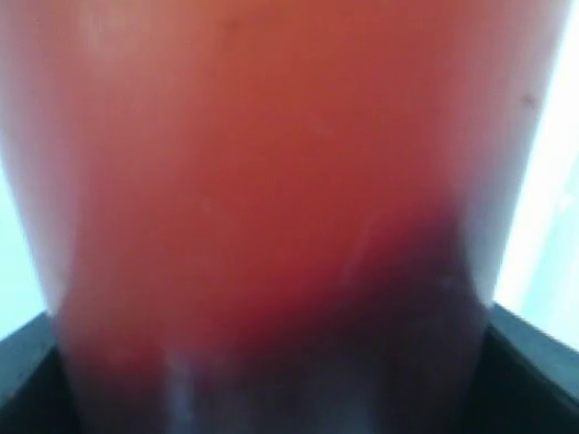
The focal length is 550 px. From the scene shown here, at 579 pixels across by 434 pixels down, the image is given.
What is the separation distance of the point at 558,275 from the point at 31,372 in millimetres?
340

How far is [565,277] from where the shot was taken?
0.348 m

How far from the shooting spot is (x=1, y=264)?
1.162 feet

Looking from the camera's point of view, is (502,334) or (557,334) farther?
(557,334)

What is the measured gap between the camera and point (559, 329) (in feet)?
1.123

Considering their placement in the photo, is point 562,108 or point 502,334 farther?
point 562,108

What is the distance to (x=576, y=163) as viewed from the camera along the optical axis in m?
0.362

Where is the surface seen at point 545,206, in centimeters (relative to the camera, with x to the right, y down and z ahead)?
(16.6, -0.7, 36.9)

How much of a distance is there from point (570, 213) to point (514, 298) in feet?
0.210

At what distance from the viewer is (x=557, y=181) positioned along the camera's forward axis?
368mm

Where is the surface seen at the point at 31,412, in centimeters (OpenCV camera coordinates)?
(-3.6, 2.7, 7.8)

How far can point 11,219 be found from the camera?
351 millimetres

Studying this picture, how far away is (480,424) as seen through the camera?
9.4cm

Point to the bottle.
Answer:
(266, 166)

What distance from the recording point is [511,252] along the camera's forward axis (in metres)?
0.379

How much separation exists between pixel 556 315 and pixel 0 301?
0.351 metres
